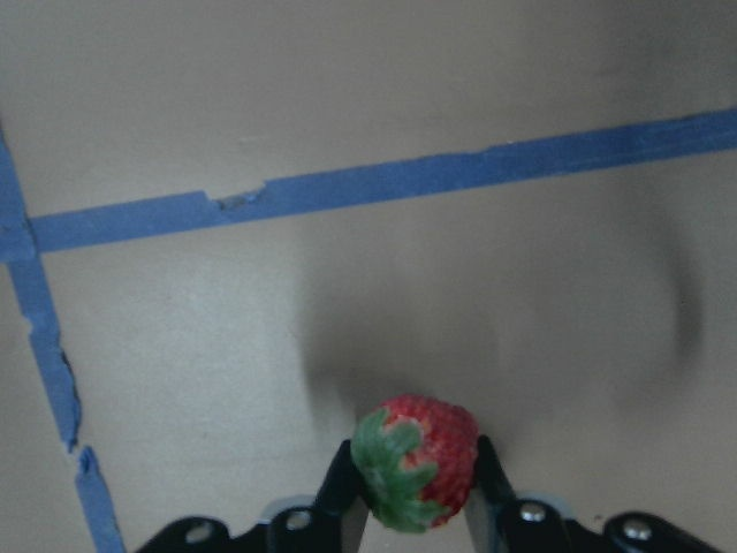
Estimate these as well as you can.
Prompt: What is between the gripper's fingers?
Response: It is a red strawberry with green leaves.

Prompt: need distance the spot at (70, 319) to the spot at (119, 272)
Answer in inches.
Response: 0.8 in

Prompt: Tell me the distance between the strawberry at (418, 452) and the spot at (130, 257). Answer in inches.
Response: 3.7 in

Prompt: Distance of the strawberry at (418, 452) from the lens? Answer in inches.
Response: 5.1 in

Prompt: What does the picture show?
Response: A robot gripper holds a strawberry above a plain greyish-tan surface marked with strips of torn blue tape.

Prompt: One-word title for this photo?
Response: Strawberry

